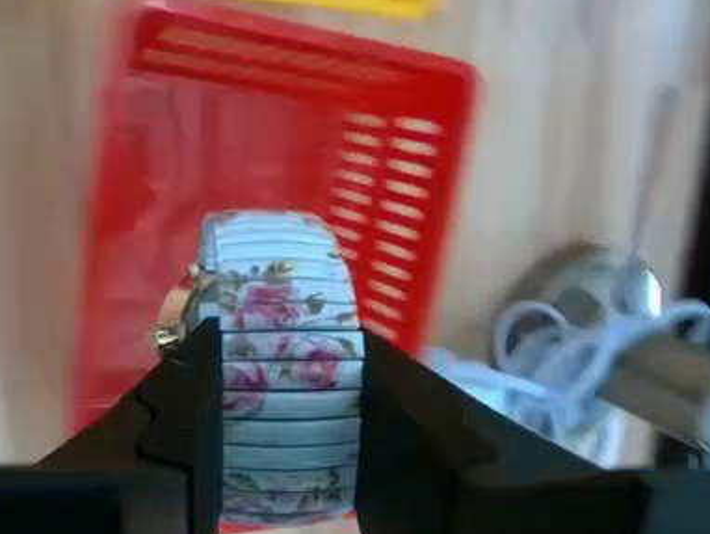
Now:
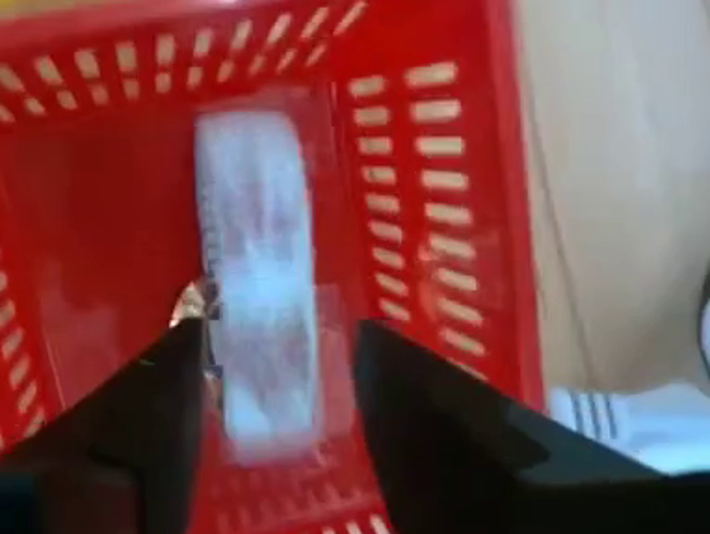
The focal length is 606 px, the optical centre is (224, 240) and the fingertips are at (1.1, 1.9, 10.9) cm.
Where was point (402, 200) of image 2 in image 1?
[370, 196]
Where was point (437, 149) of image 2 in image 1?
[409, 170]
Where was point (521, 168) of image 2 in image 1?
[459, 198]
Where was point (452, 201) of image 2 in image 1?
[409, 203]
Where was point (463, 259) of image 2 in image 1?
[403, 248]
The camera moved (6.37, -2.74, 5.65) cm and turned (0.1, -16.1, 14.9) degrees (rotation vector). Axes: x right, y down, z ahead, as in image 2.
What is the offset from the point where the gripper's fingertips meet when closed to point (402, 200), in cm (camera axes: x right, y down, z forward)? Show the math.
Same point in image 1: (370, 196)
Lens distortion: small
With the camera's turn undone = (370, 196) rotated by (-0.1, 16.1, -14.9) degrees = (548, 128)
Shift in x = 548 - 402 = 146 px
Pixels from centre = 548 - 224 = 324 px
Depth = (focal length * move right - pixels from centre * move ahead) / shift = (606 * 6.37 - 324 * 5.65) / 146 = (3860.22 - 1830.6) / 146 = 2029.62 / 146 = 13.9 cm
Right of the camera = (x - centre x) * depth / focal length = (402 - 224) * 13.9 / 606 = 4.1 cm
Down from the camera = (y - centre y) * depth / focal length = (200 - 240) * 13.9 / 606 = -0.9 cm
From the fingertips = (right, down, depth) - fingertips = (4.1, -0.9, 13.9) - (1.1, 1.9, 10.9) = (3.0, -2.8, 3.0) cm
Between the fingers? no
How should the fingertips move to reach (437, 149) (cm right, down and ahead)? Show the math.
Same point in image 1: (409, 170)
Lens distortion: small
With the camera's turn undone = (409, 170) rotated by (-0.1, 16.1, -14.9) degrees = (587, 86)
Shift in x = 587 - 437 = 150 px
Pixels from centre = 587 - 224 = 363 px
Depth = (focal length * move right - pixels from centre * move ahead) / shift = (606 * 6.37 - 363 * 5.65) / 150 = (3860.22 - 2050.95) / 150 = 1809.27 / 150 = 12.1 cm
Right of the camera = (x - centre x) * depth / focal length = (437 - 224) * 12.1 / 606 = 4.3 cm
Down from the camera = (y - centre y) * depth / focal length = (149 - 240) * 12.1 / 606 = -1.8 cm
From the fingertips = (right, down, depth) - fingertips = (4.3, -1.8, 12.1) - (1.1, 1.9, 10.9) = (3.2, -3.7, 1.2) cm
Between the fingers? no
